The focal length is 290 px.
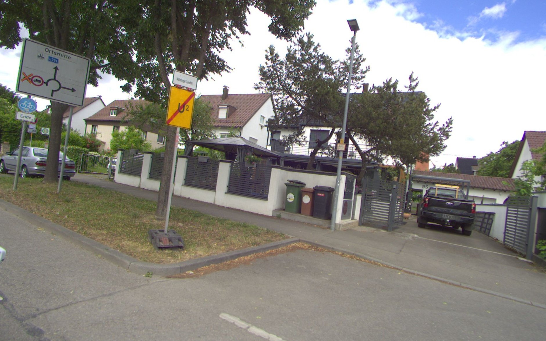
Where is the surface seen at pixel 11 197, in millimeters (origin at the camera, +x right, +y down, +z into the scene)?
(-6742, 669, 7462)

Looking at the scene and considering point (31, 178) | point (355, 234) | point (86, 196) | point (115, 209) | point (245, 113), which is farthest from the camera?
point (245, 113)

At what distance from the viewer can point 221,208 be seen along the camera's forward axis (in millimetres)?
10668

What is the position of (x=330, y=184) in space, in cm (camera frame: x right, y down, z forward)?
(203, 46, 1007)

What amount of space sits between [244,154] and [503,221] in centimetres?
1042

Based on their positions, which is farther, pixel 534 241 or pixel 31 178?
pixel 31 178

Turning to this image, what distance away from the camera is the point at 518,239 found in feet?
27.4

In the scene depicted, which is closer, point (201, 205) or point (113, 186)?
point (201, 205)

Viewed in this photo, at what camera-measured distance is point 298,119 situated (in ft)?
31.1

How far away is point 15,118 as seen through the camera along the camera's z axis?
1131 inches

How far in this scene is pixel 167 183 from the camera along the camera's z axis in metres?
6.71

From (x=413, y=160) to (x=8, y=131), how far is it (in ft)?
115

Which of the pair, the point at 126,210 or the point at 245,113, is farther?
the point at 245,113

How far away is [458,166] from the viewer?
57.9m

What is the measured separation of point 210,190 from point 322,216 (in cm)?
483

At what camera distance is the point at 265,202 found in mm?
10293

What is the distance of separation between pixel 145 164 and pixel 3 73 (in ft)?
22.2

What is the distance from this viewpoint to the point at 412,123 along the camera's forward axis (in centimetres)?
923

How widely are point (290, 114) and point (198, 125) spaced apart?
5421 millimetres

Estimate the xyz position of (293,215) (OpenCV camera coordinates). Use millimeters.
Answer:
(703, 1471, 9593)

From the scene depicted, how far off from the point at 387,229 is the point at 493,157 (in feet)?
105

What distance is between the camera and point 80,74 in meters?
9.02

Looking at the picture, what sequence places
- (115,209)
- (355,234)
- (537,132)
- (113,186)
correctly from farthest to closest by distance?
(537,132) > (113,186) > (355,234) > (115,209)
